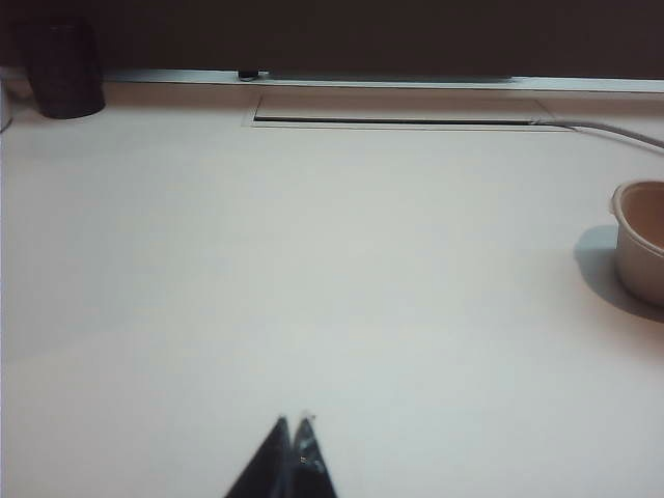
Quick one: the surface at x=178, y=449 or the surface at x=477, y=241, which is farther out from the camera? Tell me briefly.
That's the surface at x=477, y=241.
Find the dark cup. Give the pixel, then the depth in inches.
x=64, y=71, 20.5 inches
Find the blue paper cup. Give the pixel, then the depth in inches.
The camera can't see the blue paper cup from here.
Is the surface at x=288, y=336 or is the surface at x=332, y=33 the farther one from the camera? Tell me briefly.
I'd go with the surface at x=332, y=33.
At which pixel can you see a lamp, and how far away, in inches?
I can't see the lamp here.
